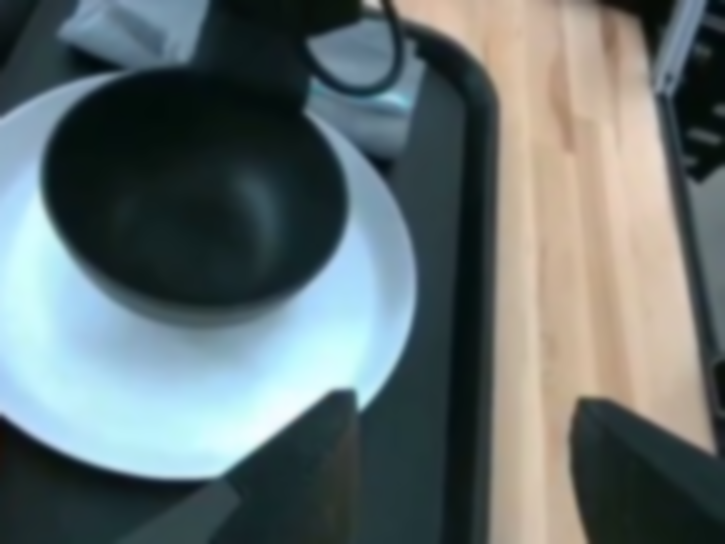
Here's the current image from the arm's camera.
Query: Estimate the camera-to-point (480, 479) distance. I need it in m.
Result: 0.38 m
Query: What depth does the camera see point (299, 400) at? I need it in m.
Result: 0.38 m
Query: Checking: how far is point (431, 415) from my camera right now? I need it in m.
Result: 0.41 m
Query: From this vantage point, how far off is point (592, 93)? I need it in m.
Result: 0.61 m
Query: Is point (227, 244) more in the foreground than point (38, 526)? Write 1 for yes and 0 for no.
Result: 0
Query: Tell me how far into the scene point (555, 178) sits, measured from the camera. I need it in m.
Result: 0.54 m
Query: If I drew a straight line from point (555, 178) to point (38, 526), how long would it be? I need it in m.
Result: 0.43 m
